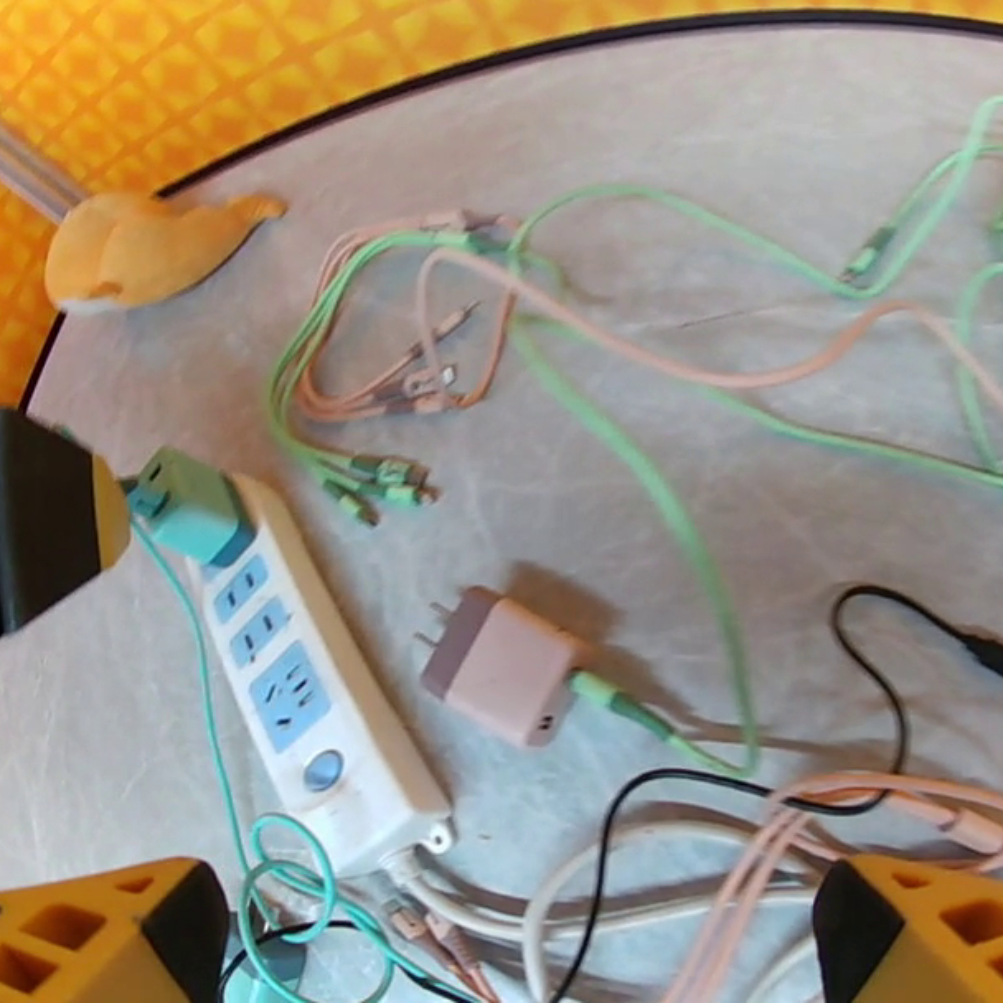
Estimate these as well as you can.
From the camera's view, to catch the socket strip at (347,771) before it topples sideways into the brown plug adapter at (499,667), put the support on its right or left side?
Right
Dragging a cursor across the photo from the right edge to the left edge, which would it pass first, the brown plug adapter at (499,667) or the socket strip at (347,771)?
The brown plug adapter
